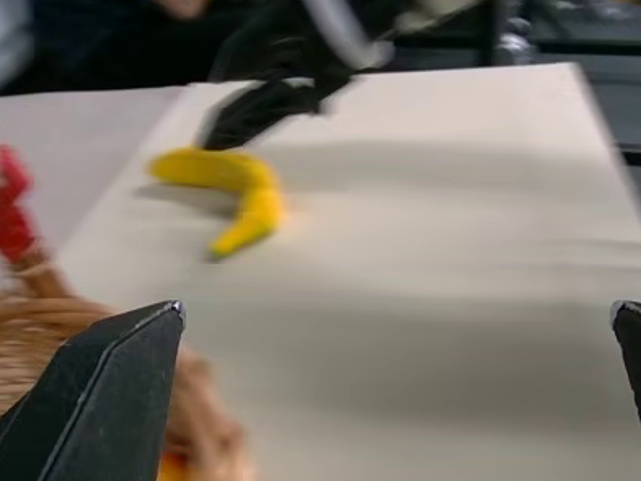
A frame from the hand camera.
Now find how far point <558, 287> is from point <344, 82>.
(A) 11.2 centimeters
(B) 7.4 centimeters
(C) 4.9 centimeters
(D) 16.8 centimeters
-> (D)
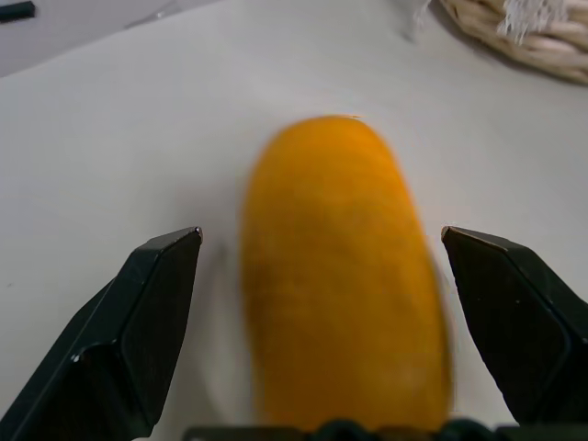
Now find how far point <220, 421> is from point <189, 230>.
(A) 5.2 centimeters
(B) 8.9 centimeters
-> (A)
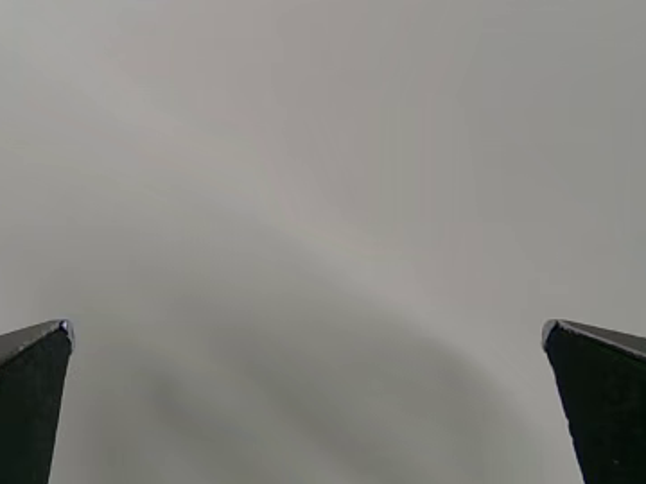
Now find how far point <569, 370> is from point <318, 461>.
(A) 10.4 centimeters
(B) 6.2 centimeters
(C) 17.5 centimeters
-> (B)
